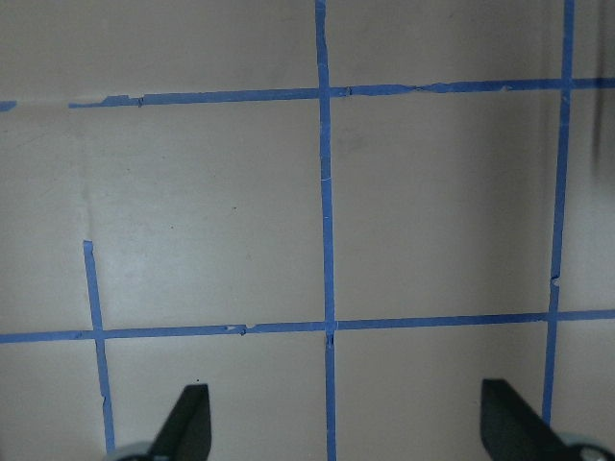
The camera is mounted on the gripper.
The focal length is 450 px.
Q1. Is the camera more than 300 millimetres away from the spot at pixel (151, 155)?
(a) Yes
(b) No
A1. (a)

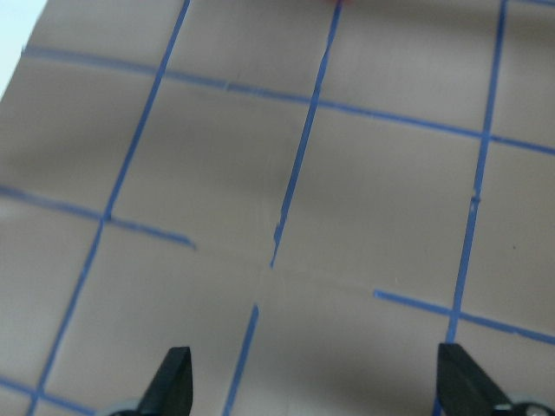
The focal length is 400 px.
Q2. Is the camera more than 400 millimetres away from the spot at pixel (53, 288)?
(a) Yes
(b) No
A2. (a)

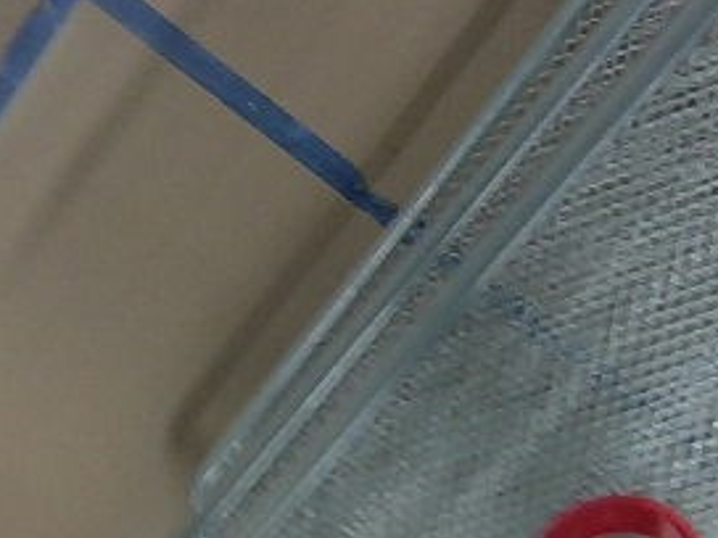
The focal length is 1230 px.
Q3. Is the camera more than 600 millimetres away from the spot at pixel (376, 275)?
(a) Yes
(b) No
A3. (b)

